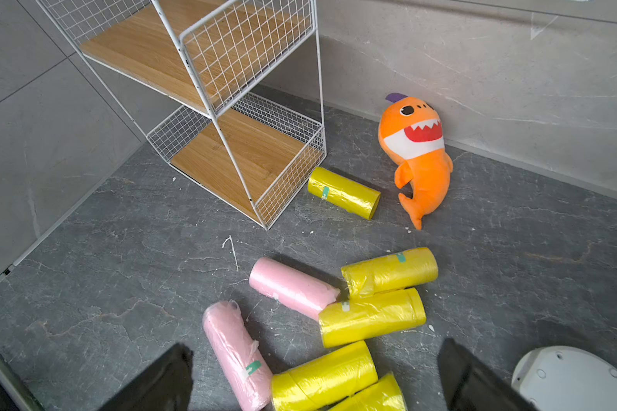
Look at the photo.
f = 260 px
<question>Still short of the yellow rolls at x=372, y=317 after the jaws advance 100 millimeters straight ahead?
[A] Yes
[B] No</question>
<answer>A</answer>
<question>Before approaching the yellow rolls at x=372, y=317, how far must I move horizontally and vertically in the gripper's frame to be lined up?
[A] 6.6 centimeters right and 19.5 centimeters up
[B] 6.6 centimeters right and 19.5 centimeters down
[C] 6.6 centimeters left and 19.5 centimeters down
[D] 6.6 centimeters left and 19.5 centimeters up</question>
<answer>B</answer>
